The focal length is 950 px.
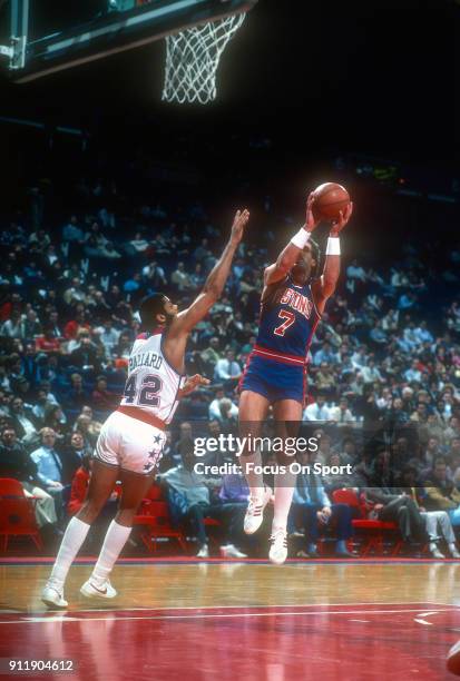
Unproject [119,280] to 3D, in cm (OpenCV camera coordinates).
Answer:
(-219, -119, 1886)

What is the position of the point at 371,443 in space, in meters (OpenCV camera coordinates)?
(2.13, 1.55, 14.27)

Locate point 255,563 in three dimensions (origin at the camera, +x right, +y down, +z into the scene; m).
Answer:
(0.32, 2.75, 11.67)

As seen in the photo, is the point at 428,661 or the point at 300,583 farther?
the point at 300,583

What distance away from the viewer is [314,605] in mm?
7574

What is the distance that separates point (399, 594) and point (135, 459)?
10.8ft

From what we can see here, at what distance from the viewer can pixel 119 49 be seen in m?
7.79

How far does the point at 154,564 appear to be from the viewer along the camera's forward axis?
36.2 ft

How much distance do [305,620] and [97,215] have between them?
1483 centimetres

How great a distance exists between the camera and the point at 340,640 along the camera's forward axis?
18.9 ft

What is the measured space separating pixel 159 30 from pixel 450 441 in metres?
9.73

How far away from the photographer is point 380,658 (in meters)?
5.14

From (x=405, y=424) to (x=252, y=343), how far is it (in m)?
3.75

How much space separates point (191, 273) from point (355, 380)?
442cm

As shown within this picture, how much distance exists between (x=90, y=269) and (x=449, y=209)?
45.9 ft

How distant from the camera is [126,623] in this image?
6117 millimetres

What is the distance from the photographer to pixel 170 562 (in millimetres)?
11281

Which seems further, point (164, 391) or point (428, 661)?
point (164, 391)

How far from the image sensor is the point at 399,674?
15.3 ft

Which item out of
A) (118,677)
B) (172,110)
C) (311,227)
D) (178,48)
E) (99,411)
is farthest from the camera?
(172,110)

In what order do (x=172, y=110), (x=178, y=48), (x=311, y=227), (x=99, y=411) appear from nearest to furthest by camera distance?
(x=311, y=227) < (x=178, y=48) < (x=99, y=411) < (x=172, y=110)

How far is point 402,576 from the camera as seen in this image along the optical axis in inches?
417
